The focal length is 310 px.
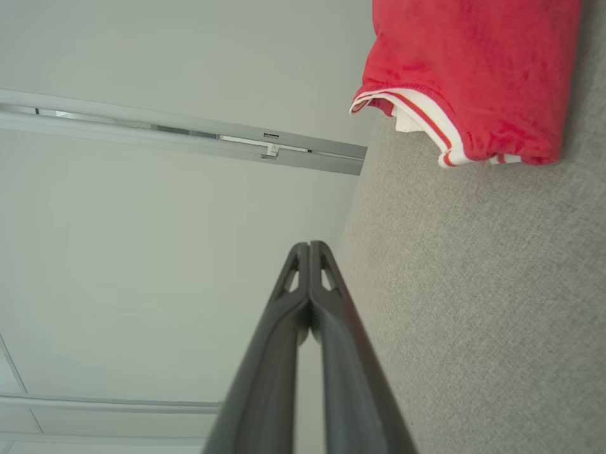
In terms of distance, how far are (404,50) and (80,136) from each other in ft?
1.674

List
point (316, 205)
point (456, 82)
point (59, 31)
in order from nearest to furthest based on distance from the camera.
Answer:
1. point (456, 82)
2. point (59, 31)
3. point (316, 205)

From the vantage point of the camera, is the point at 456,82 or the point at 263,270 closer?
the point at 456,82

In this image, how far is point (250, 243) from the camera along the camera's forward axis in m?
0.641

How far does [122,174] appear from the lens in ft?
1.751

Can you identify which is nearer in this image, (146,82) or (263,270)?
(146,82)

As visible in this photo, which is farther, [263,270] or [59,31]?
[263,270]

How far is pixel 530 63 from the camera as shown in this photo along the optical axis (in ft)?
0.464

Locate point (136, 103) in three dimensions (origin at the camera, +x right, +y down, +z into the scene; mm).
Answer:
(-266, -198, 490)

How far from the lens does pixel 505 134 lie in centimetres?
15.2

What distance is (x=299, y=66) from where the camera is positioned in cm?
50.8

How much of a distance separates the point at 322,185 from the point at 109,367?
0.667 m

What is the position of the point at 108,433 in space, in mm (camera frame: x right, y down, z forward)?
(-544, 578, 842)

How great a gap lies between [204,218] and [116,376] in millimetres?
492

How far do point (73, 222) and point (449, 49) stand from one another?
25.21 inches

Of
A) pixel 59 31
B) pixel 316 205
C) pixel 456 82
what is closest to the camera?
pixel 456 82

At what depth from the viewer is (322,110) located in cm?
54.7

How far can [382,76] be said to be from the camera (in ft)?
0.788

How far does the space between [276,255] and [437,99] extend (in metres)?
0.517

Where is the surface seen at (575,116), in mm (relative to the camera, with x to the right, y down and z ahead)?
(123, -50, 137)

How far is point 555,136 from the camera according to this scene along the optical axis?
13.9cm

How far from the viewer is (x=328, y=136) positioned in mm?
571

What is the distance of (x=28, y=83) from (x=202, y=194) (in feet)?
1.009
